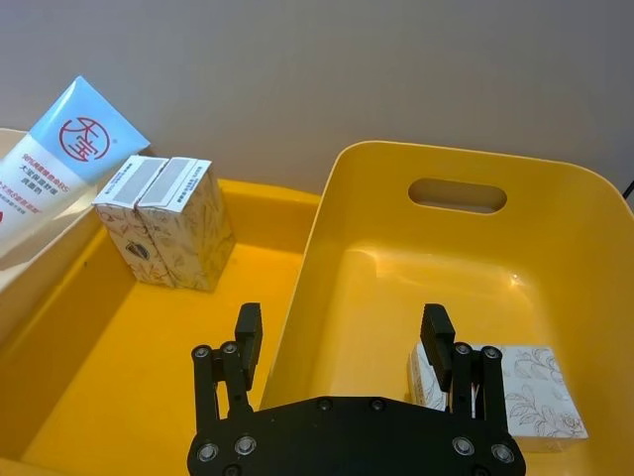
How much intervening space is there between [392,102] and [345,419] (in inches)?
9.39

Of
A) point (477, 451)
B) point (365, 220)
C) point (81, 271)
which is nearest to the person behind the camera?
point (477, 451)

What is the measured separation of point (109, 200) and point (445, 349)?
25.1 centimetres

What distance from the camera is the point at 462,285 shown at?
0.356 meters

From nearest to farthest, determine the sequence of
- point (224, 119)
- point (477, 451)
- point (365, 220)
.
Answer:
point (477, 451) → point (224, 119) → point (365, 220)

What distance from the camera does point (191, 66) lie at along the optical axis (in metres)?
0.305

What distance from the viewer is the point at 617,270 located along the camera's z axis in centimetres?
25.9

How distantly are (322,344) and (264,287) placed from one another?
7.9 centimetres

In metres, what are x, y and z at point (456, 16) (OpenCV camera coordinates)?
(0.085, -0.138, 0.240)

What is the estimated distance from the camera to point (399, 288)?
1.165 ft

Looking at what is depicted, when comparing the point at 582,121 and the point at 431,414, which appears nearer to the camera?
the point at 431,414

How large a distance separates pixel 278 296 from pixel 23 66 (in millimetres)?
301

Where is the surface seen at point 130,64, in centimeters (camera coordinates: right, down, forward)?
(-15.4, -14.1, 31.5)

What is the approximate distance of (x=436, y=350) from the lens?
0.492 feet

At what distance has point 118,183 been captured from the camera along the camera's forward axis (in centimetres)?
29.5

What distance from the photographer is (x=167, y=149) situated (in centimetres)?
37.3

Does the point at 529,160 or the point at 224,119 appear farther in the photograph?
the point at 224,119

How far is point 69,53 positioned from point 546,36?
35.6 centimetres

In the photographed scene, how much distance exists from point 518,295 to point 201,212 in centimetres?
28.5

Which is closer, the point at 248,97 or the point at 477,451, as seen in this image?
the point at 477,451

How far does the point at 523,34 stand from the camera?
0.238 meters

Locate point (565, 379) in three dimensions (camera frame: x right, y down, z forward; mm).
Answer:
(187, 107, 292)

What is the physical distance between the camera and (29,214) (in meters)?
0.327
